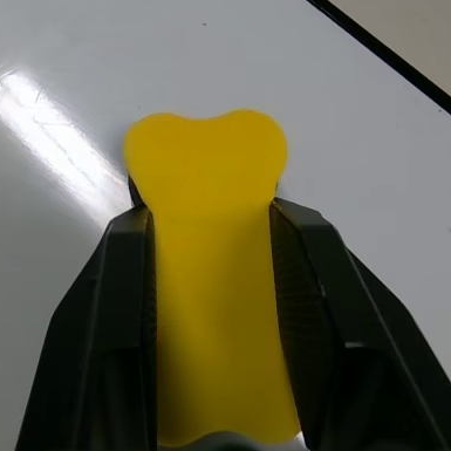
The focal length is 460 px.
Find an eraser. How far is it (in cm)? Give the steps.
Pixel: (206, 247)
Endpoints: (204, 119), (218, 430)
Size in pixels = sqrt((218 - 204)**2 + (430 - 119)**2) = 311 px
Actual size ~ 6.2 cm
Depth = focal length * actual size / size in pixels = 460 * 6.2 / 311 = 9.2 cm
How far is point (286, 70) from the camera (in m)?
0.132
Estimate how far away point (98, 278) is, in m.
0.070
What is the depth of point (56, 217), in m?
0.117
